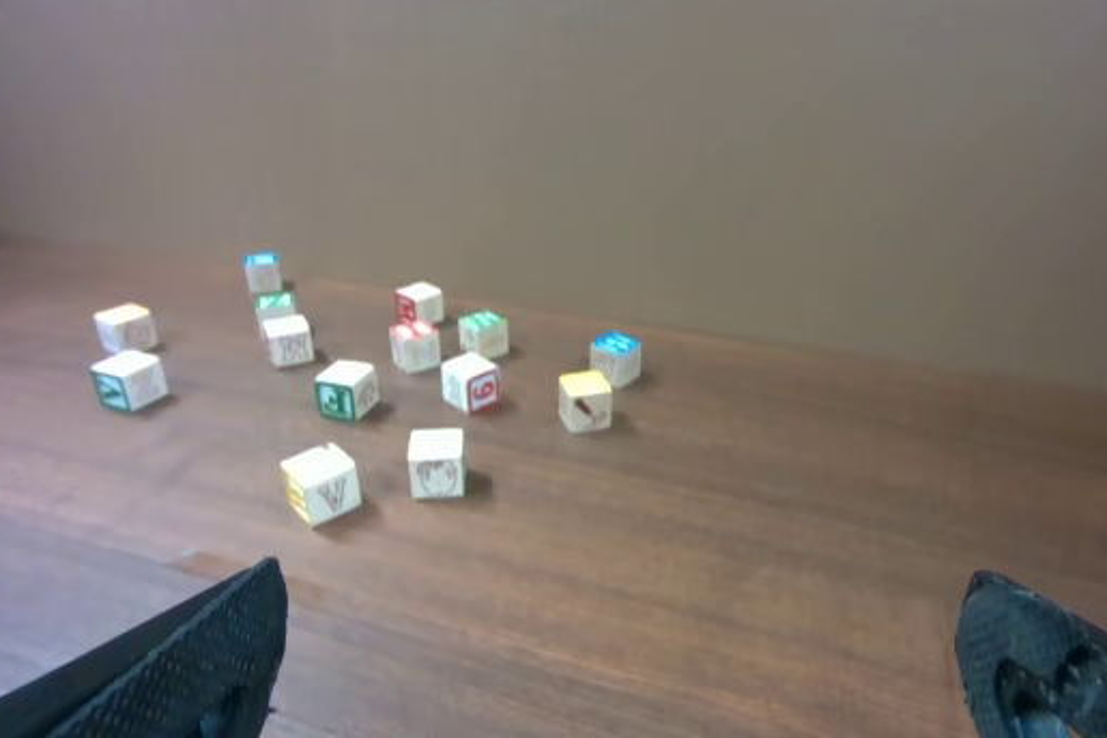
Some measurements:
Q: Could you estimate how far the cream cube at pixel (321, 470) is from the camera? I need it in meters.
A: around 0.382 m
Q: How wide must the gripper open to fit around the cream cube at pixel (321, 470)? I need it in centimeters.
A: around 4.0 cm
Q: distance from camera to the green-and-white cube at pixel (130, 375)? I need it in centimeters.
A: around 47.5 cm
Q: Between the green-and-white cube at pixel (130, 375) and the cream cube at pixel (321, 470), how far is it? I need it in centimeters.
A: around 20.3 cm
